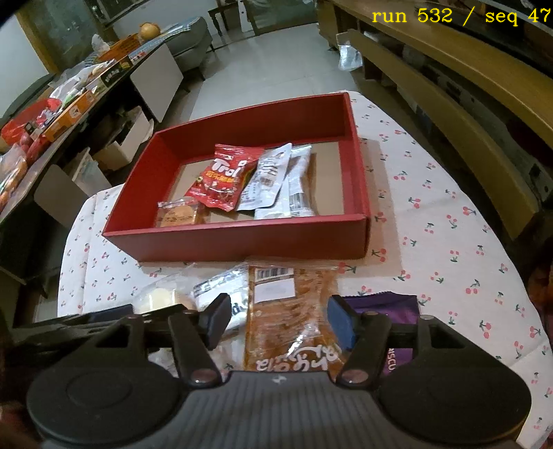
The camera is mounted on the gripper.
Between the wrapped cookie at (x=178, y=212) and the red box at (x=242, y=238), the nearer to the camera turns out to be the red box.
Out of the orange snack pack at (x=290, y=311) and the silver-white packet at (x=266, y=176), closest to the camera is the orange snack pack.
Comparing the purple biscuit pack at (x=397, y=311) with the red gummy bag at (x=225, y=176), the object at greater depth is the red gummy bag.
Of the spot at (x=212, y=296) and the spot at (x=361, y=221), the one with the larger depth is the spot at (x=212, y=296).
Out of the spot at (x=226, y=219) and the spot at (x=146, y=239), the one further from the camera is the spot at (x=226, y=219).
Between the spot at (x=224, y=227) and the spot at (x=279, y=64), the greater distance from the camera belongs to the spot at (x=279, y=64).
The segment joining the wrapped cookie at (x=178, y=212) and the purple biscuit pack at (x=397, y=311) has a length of 260 millimeters.
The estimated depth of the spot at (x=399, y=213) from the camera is 250 millimeters.
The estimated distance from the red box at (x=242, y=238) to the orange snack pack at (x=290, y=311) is 75 millimeters.
